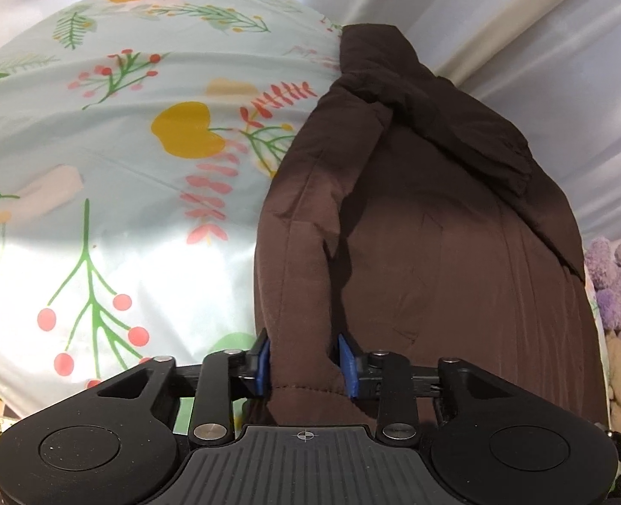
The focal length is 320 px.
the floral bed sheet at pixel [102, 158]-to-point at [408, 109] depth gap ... 14.4 cm
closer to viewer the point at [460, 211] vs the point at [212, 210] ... the point at [212, 210]
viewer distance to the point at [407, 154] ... 33.0 cm
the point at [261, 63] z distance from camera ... 32.6 cm
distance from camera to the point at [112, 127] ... 20.7 cm
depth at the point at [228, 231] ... 21.3 cm
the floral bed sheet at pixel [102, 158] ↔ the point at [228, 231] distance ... 11.4 cm
